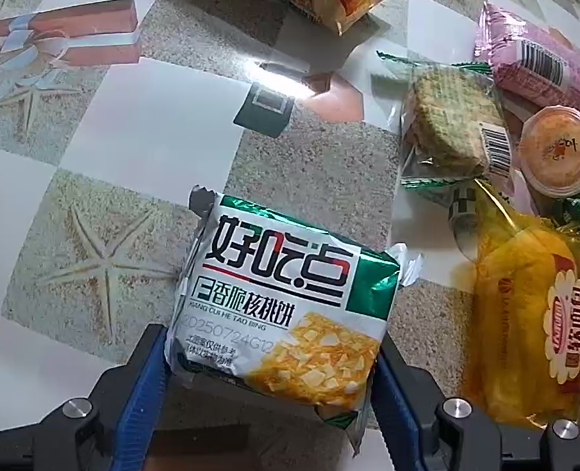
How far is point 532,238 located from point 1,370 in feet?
0.66

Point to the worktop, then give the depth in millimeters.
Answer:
[109,98], 146 millimeters

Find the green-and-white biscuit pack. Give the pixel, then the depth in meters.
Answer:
(286, 306), 0.104 meters

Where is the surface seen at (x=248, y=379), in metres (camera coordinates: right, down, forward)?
(-0.010, 0.037, 0.097)

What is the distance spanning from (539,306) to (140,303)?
139 mm

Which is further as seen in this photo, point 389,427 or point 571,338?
point 571,338

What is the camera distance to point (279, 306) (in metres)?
0.10

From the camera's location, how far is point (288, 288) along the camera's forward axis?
106mm

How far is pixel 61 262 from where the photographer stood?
12.4 cm

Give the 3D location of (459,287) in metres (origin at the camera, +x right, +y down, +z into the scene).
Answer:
(0.072, 0.022, 0.155)

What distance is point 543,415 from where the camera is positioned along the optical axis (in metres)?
0.11

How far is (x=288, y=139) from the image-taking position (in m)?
0.16

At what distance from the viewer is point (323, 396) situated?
9.4 centimetres

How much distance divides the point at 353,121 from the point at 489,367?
0.378 ft

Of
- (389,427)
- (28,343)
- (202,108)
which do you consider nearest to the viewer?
(389,427)

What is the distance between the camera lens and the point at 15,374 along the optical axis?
0.356 ft

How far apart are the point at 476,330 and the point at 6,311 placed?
18.6cm

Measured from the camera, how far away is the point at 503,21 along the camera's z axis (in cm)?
18.3

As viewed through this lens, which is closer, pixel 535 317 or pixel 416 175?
pixel 535 317
